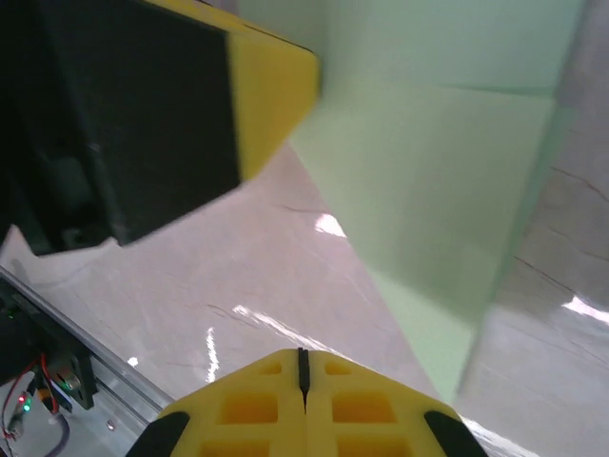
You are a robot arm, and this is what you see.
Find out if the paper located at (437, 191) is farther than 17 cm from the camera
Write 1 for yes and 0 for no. 0
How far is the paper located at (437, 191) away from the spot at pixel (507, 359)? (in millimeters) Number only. 53
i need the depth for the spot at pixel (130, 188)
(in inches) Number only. 3.3
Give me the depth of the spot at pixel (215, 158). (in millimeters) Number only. 87
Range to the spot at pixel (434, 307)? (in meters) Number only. 0.116
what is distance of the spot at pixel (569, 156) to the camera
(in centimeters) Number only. 8.5
